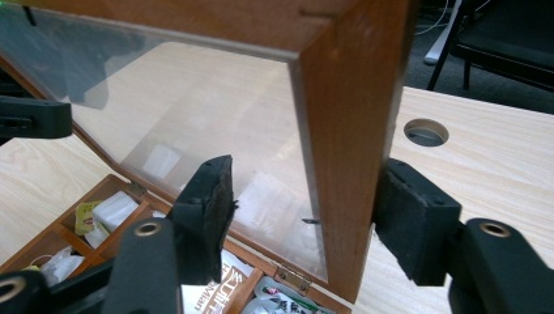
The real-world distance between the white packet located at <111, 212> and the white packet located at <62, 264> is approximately 2.1 inches.
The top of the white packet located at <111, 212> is 2.0 inches above the table.
